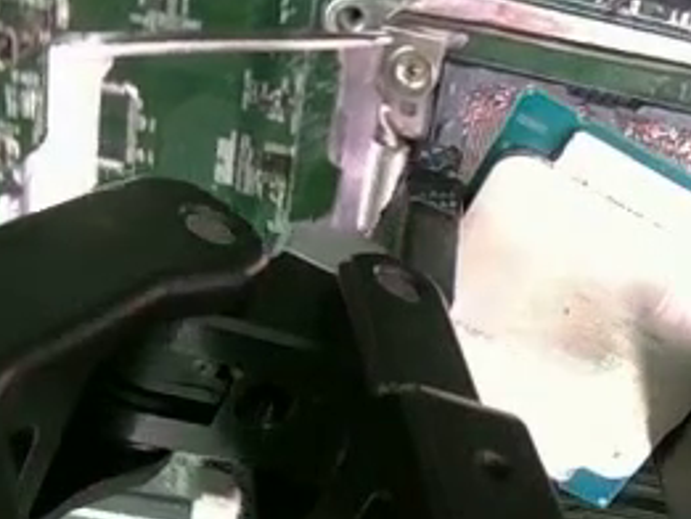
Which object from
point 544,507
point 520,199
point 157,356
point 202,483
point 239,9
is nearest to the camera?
point 544,507

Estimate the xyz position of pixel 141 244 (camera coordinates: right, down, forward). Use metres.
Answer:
(-0.018, -0.001, 0.100)

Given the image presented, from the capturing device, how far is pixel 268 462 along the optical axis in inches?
4.25

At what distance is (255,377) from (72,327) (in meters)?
0.022

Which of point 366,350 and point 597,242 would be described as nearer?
point 366,350

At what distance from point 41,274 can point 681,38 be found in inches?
5.21

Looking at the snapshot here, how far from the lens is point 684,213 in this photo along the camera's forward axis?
0.135 meters

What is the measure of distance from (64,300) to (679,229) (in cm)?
8.1

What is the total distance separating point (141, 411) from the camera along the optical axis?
0.104 m

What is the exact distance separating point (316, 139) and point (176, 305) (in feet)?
0.364

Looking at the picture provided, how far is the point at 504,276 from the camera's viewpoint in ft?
0.458

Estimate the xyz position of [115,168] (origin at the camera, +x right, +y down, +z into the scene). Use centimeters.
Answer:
(-4.4, -1.7, 21.5)

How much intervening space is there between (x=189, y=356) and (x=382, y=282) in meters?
0.021

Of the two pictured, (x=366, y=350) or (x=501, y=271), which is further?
(x=501, y=271)

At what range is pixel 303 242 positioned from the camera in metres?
0.122

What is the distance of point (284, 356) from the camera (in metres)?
0.104

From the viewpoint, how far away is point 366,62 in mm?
188

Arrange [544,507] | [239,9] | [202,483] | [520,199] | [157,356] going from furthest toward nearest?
[202,483] > [239,9] > [520,199] > [157,356] > [544,507]

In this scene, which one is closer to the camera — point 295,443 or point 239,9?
point 295,443

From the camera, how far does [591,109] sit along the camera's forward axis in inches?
7.55

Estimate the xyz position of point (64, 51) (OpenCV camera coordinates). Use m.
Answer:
(-0.037, -0.027, 0.152)

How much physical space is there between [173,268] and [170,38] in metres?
0.096

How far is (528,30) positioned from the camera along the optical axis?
188 millimetres
